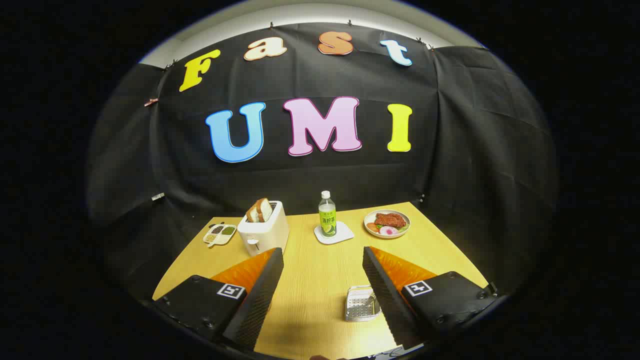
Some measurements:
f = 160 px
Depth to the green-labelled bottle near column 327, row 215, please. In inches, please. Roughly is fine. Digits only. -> 22
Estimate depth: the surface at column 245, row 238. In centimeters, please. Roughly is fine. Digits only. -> 46
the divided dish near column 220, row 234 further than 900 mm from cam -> no
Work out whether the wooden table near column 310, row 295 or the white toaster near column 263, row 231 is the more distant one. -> white toaster
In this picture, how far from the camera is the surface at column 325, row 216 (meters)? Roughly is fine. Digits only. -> 0.57
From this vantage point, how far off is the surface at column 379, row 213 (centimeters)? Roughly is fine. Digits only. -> 71
